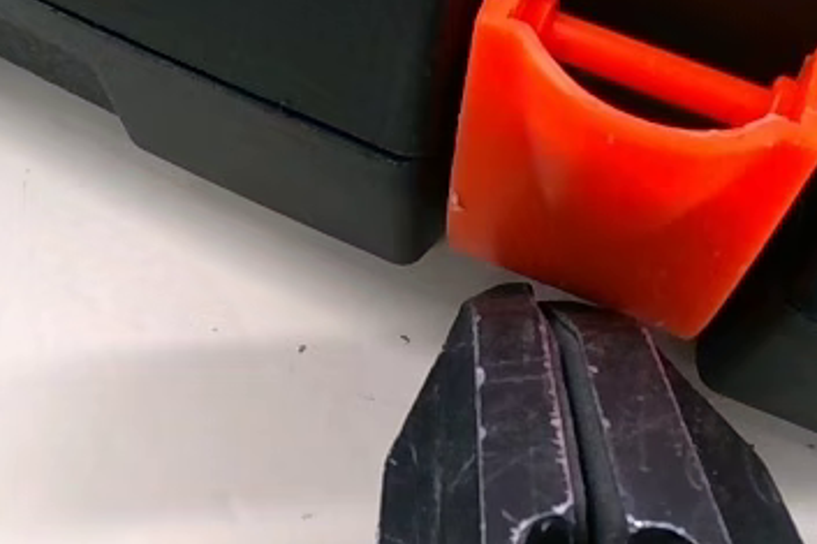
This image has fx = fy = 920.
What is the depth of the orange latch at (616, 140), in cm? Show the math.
Actual size: about 2.6 cm
Opposite edges: (463, 86), (794, 204)
Apparent size = sqrt((794 - 463)^2 + (204 - 86)^2) = 351 px
Depth = focal length * actual size / apparent size = 920 * 2.6 / 351 = 6.8 cm
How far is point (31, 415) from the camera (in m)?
0.10
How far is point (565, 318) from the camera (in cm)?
8.3
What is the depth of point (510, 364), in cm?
7.2
